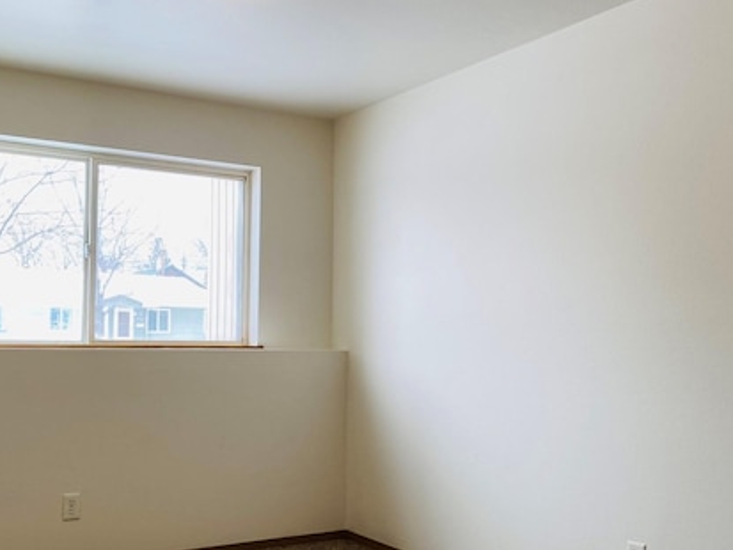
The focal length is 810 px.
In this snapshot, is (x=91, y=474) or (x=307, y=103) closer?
(x=91, y=474)

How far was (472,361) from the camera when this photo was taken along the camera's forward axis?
369 centimetres

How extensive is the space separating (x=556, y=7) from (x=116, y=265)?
2347mm

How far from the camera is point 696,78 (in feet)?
9.44

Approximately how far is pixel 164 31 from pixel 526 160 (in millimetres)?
1592

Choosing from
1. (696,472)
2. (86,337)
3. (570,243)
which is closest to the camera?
(696,472)

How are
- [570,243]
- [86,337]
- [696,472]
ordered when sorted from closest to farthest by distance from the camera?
[696,472] < [570,243] < [86,337]

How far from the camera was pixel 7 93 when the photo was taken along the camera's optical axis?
370 centimetres

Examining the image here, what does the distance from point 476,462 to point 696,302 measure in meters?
1.26

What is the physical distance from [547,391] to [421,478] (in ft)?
3.06

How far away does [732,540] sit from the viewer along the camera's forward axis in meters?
2.65

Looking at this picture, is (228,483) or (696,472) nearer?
(696,472)

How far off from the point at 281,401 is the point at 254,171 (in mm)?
1275

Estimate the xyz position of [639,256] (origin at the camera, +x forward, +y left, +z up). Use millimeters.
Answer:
(3020, -986, 64)

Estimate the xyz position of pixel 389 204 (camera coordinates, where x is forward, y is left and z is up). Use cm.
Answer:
(427, -12, 36)

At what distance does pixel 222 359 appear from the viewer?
13.4 feet

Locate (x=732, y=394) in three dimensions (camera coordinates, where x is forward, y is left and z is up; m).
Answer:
(2.69, -1.18, -0.39)

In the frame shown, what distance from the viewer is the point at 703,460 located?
275 centimetres

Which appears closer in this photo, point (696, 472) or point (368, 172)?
point (696, 472)

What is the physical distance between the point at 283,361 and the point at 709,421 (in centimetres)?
220

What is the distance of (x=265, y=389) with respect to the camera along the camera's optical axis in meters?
4.21

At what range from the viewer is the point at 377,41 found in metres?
3.47

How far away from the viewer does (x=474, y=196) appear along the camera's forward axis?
3756mm
